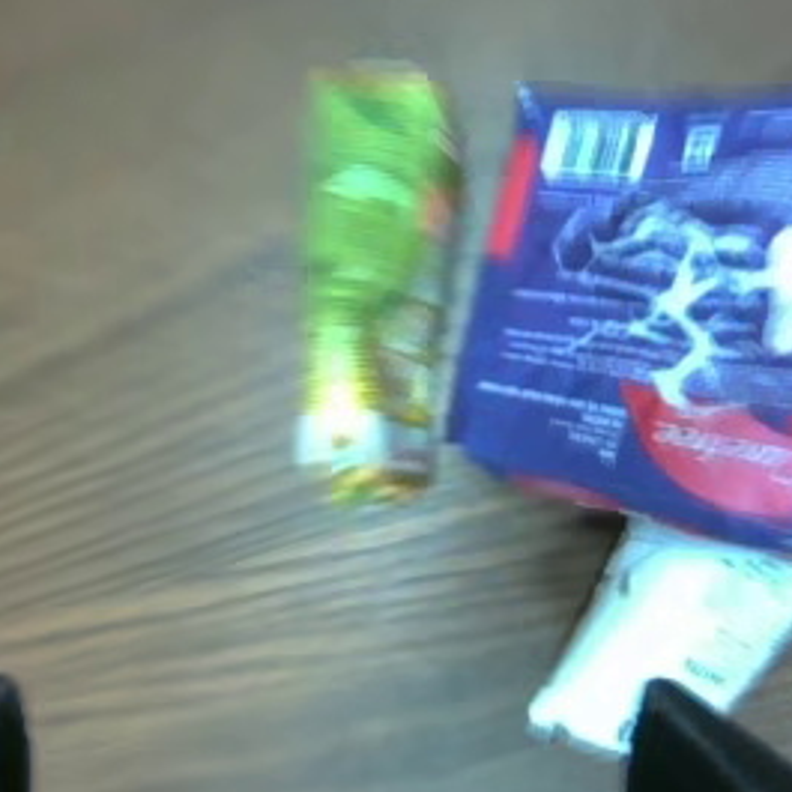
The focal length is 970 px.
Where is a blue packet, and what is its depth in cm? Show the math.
Location: (739, 243)
Edge pixels: (677, 522), (773, 93)
Apparent size = sqrt((773 - 677)^2 + (522 - 93)^2) = 440 px
Real size: about 11.4 cm
Distance = focal length * real size / apparent size = 970 * 11.4 / 440 = 25.1 cm
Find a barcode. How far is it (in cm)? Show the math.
Location: (602, 138)
Edge pixels: (545, 146), (650, 146)
Apparent size = 650 - 545 = 105 px
Real size: about 3.0 cm
Distance = focal length * real size / apparent size = 970 * 3.0 / 105 = 27.7 cm
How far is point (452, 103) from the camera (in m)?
0.346
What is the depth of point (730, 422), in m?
0.240
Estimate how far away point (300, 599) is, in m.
0.352
